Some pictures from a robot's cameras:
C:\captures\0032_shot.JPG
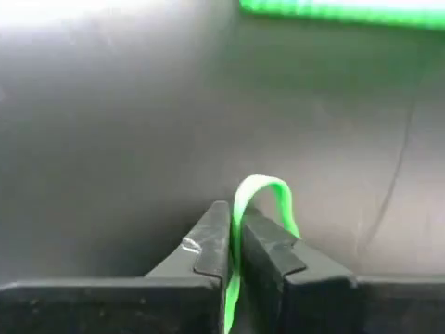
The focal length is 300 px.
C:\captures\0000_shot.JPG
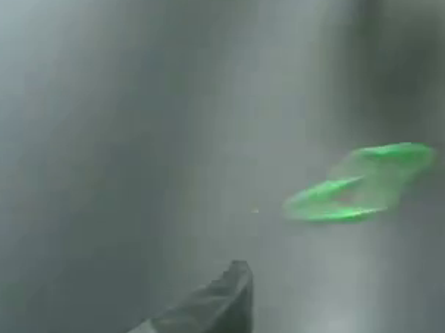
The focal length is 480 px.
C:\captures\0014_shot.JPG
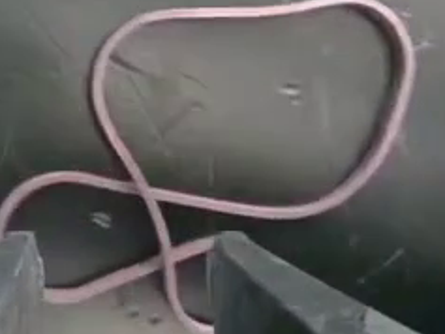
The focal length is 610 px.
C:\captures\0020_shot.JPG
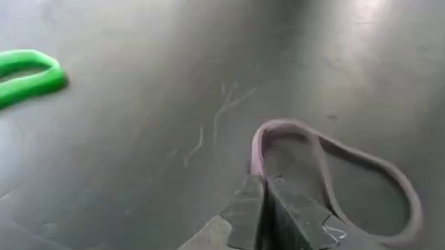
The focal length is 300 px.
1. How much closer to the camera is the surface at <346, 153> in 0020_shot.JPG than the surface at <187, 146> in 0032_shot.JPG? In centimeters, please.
2.7
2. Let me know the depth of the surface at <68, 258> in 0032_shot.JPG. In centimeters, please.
13.6
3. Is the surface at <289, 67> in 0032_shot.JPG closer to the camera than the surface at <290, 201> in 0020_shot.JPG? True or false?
False.
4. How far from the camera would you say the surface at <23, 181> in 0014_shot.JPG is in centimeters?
13.5
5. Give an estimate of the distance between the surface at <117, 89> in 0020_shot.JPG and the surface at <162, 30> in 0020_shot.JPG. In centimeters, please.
4.6
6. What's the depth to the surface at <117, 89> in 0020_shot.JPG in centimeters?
14.1
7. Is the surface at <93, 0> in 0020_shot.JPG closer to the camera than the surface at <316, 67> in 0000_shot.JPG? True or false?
True.
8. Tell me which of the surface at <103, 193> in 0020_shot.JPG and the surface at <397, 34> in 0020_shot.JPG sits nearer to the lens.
surface at <103, 193> in 0020_shot.JPG
